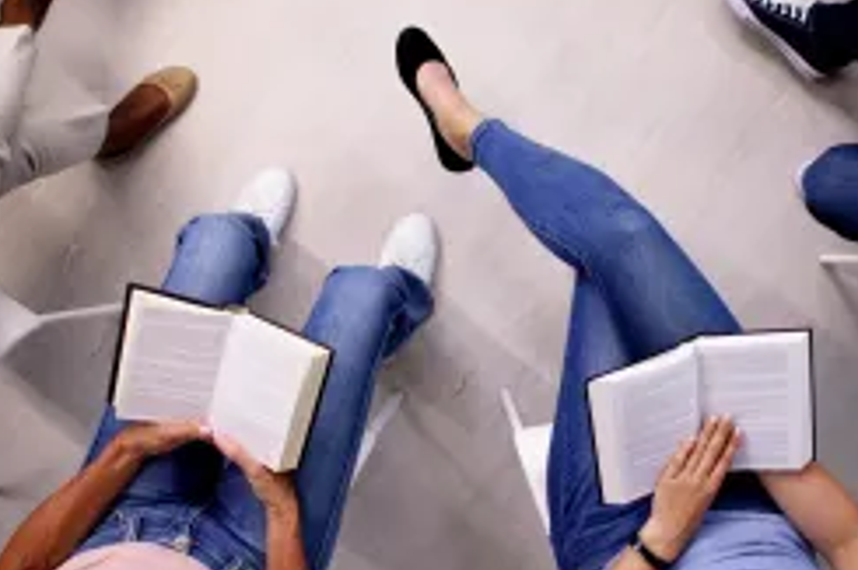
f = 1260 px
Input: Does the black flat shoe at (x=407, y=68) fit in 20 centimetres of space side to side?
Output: yes
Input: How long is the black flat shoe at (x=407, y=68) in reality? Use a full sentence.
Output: Based on the photo, the length of the black flat shoe at (x=407, y=68) is estimated at 24.4 centimetres.
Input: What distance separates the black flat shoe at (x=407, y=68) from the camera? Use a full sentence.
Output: Measured from the camera, the black flat shoe at (x=407, y=68) is 202.9 centimetres away.
